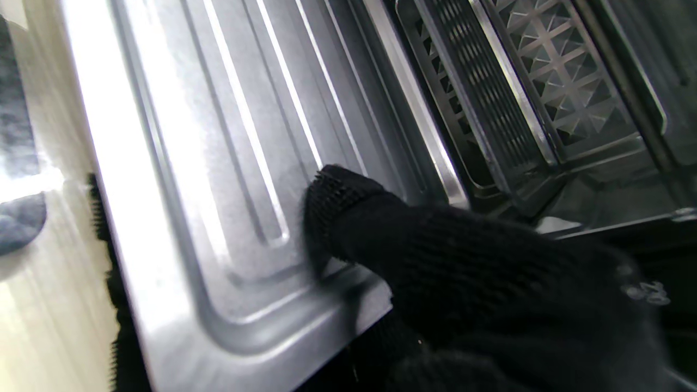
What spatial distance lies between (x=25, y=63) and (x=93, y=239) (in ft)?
0.256

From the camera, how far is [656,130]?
135mm

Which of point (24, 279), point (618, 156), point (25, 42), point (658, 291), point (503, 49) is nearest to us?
point (658, 291)

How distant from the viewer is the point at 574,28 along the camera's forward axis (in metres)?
0.204

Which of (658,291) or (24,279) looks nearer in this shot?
(658,291)

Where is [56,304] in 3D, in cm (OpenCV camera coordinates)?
(-9.8, 3.8, 10.2)

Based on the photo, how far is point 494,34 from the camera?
0.239 meters

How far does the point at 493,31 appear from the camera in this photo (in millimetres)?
239

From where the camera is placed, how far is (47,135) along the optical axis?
0.116 m

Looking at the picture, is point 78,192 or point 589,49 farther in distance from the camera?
point 589,49

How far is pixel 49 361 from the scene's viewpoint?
97mm

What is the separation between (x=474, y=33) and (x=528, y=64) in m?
0.051

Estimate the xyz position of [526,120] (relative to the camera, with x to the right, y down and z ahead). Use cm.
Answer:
(14.9, -5.9, 23.2)

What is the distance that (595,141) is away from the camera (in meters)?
0.209

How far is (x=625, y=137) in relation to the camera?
19.5cm

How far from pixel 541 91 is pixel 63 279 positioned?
0.999ft

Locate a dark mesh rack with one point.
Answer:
[501, 92]

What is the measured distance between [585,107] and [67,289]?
30.9cm
